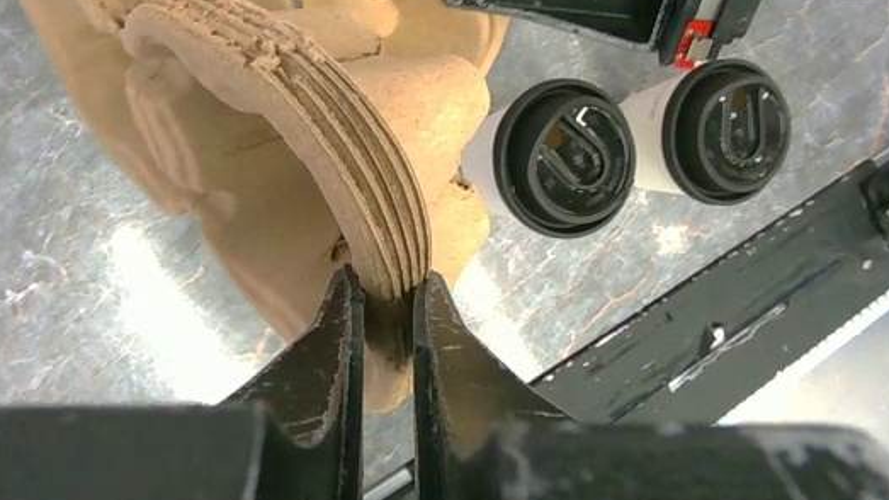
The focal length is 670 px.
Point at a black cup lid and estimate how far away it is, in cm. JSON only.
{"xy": [565, 147], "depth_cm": 36.4}
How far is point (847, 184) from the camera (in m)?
0.578
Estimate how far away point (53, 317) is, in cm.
40.3
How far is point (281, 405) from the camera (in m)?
0.078
